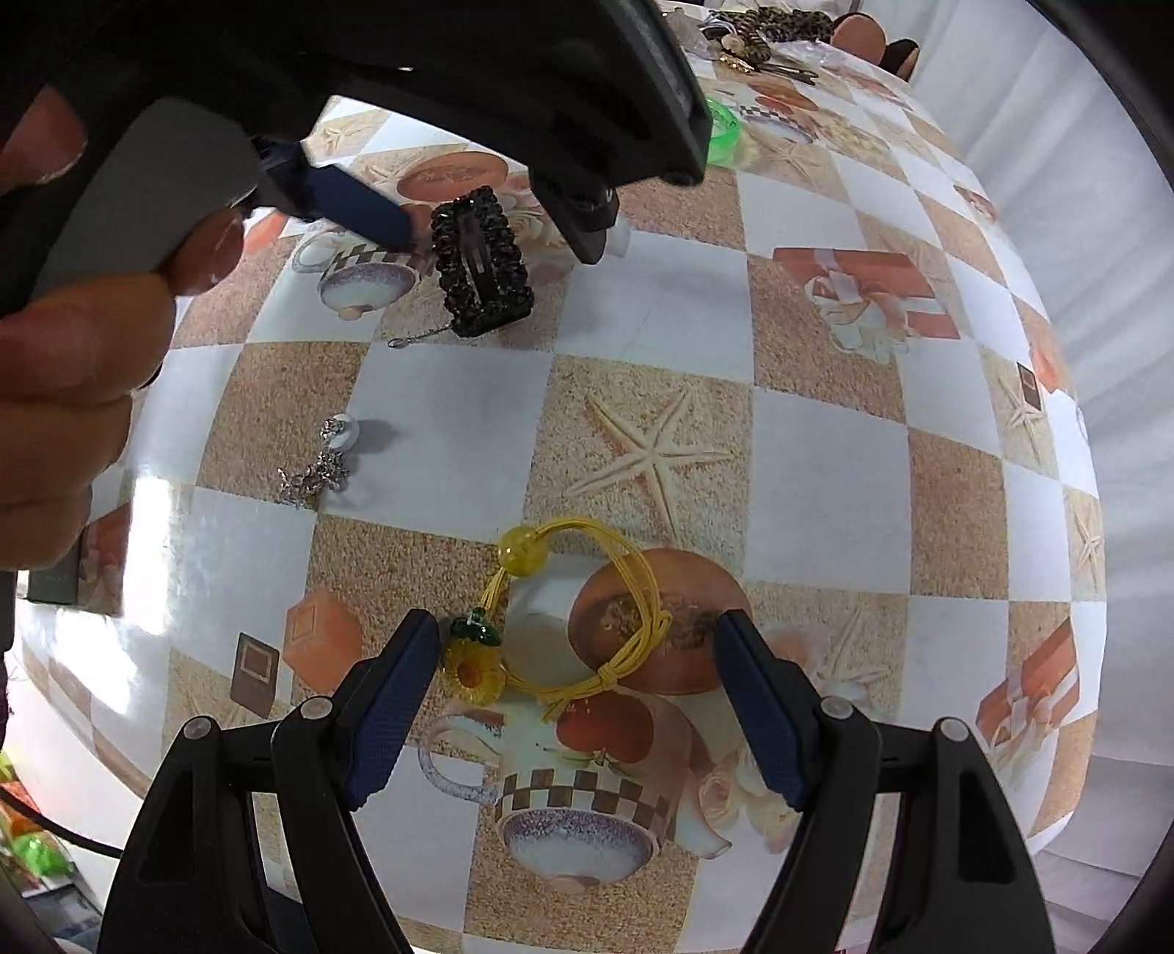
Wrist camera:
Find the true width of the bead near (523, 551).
13 millimeters
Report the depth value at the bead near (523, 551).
118 millimeters
